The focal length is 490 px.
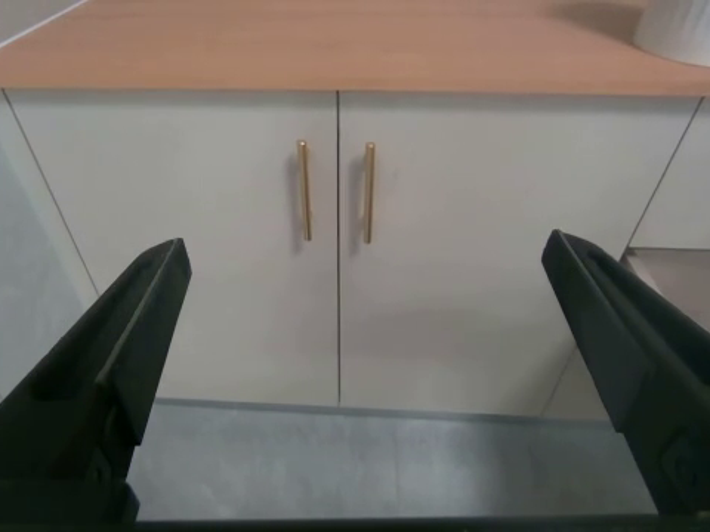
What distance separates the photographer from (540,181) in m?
0.605

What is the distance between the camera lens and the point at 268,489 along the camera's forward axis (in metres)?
0.946

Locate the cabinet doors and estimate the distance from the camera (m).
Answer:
(231, 222), 0.663 m

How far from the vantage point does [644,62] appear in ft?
1.869

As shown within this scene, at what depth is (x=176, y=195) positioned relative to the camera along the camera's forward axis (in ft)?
2.083

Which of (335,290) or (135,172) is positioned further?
(335,290)

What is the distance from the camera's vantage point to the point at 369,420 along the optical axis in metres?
1.064

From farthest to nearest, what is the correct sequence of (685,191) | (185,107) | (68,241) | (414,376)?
(414,376)
(68,241)
(685,191)
(185,107)

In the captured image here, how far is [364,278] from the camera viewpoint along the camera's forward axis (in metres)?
0.728

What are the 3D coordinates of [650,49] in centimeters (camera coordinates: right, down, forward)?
(34.2, -25.2, 56.9)

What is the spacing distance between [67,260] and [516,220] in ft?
2.183

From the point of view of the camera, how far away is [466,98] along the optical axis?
53.5 cm

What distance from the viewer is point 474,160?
1.930ft

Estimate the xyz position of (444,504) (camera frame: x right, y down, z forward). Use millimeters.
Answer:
(175, 470, 934)

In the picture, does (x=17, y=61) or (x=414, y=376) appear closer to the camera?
(x=17, y=61)

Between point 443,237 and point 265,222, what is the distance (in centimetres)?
24.6

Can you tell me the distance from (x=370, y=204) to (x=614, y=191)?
1.005 ft

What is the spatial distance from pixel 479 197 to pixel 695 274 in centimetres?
37.9
